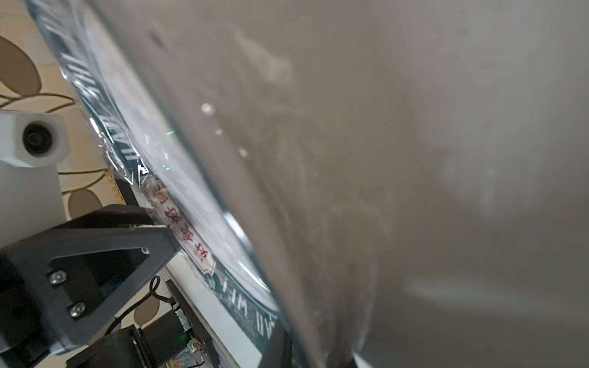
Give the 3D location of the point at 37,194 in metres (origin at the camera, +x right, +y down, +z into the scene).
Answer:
(-0.188, 0.007, 0.190)

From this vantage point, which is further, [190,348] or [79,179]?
[79,179]

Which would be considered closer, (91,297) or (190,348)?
(91,297)

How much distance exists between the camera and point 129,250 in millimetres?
184

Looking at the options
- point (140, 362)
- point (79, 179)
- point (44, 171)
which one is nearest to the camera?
point (44, 171)

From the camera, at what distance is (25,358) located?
0.162 m

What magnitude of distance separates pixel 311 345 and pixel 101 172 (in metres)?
0.698

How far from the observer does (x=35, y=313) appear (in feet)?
0.545

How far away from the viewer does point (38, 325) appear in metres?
0.168

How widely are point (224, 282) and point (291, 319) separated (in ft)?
0.313

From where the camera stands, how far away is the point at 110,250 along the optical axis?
6.71 inches

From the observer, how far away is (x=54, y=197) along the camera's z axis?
7.98 inches

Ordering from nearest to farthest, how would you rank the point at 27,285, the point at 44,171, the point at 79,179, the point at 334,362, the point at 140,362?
the point at 334,362, the point at 27,285, the point at 44,171, the point at 140,362, the point at 79,179

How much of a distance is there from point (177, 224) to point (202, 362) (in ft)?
1.211

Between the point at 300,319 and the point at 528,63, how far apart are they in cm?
7.8

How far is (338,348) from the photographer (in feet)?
0.240

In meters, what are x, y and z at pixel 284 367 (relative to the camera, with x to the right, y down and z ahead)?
(-0.003, 0.047, 0.069)

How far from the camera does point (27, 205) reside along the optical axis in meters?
0.184

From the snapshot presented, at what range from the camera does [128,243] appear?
17.4 cm

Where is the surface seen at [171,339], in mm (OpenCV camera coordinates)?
(-199, 236, 415)

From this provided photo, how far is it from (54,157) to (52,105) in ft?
1.606

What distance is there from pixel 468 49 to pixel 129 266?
22.0 centimetres
